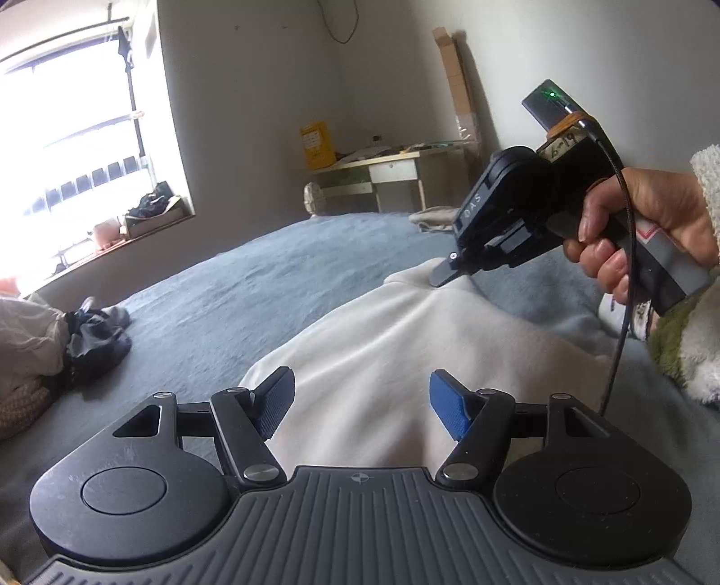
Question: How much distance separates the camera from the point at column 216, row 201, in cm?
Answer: About 152.6 cm

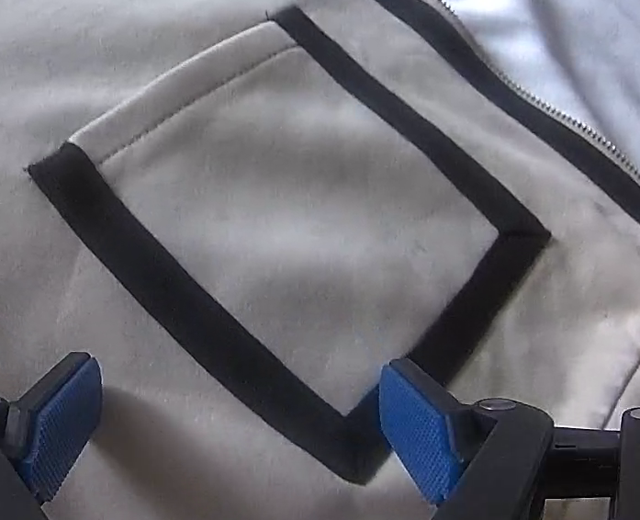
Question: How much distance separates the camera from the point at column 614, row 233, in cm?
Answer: About 21.3 cm

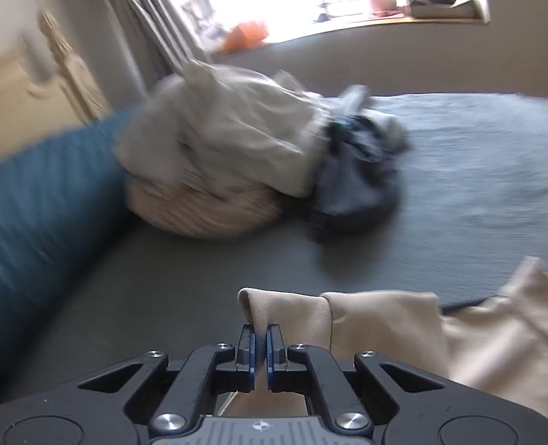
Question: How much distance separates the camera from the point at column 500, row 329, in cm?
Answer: About 23.5 cm

